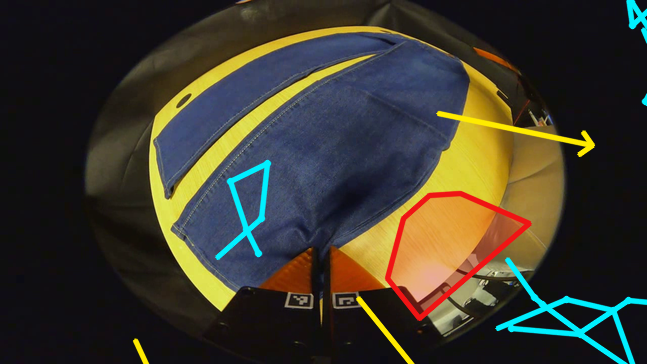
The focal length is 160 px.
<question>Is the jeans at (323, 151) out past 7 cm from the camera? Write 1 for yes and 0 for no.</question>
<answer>1</answer>
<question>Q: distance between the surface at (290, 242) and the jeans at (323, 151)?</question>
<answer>10.0 cm</answer>
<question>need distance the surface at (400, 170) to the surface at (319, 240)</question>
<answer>10.4 cm</answer>
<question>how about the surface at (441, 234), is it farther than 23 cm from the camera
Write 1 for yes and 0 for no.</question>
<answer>0</answer>
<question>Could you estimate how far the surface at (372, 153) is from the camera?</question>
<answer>14.6 cm</answer>
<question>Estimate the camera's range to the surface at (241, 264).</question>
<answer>12.8 cm</answer>
